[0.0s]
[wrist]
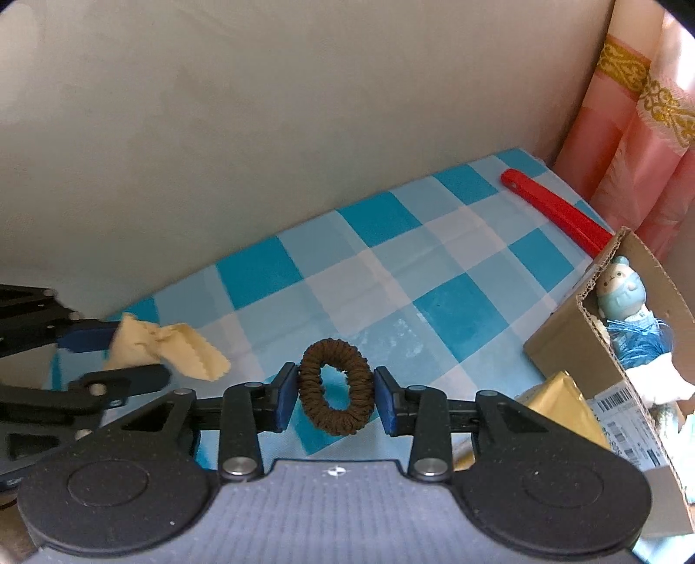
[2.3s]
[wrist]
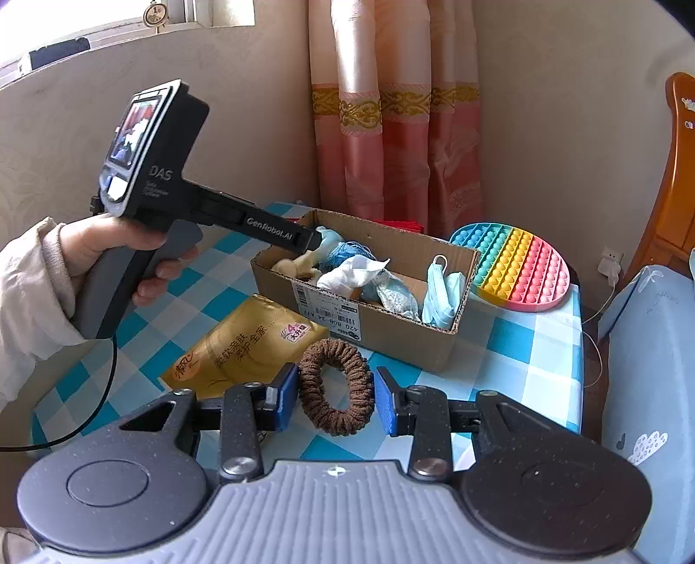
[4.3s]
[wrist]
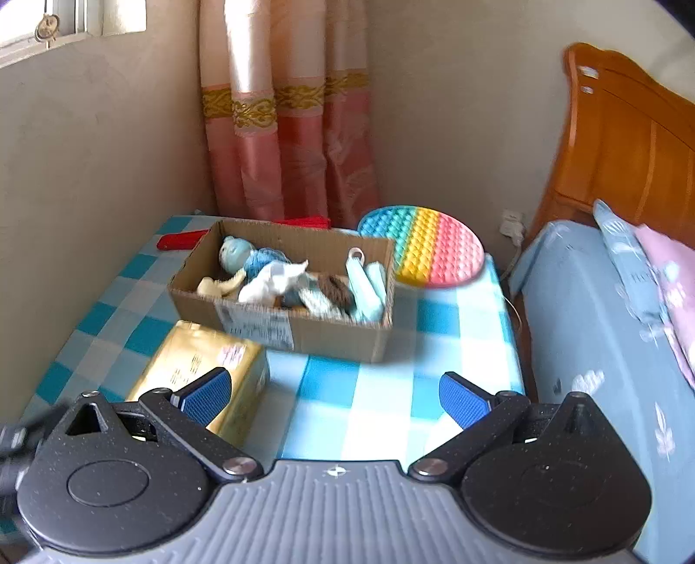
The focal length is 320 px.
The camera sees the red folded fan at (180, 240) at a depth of 45.7 cm.
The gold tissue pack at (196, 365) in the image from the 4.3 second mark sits 24.4 cm from the camera.
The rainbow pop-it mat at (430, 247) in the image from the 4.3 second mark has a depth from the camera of 45.8 cm.
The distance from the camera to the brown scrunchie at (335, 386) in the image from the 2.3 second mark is 30.6 cm.
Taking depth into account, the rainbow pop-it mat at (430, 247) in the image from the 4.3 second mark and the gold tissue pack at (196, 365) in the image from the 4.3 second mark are 35.5 cm apart.
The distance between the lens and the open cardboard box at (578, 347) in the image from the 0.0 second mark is 15.4 cm.
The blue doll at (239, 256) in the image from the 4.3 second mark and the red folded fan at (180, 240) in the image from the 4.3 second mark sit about 16.1 cm from each other.
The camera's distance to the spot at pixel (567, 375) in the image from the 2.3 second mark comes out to 28.7 cm.
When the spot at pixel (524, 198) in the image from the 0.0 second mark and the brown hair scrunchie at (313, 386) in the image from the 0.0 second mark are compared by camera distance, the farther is the spot at pixel (524, 198) in the image from the 0.0 second mark.
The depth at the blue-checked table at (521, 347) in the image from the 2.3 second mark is 32.4 cm.
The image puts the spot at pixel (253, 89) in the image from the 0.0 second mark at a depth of 15.0 cm.
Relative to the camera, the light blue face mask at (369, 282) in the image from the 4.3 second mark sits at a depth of 32.2 cm.
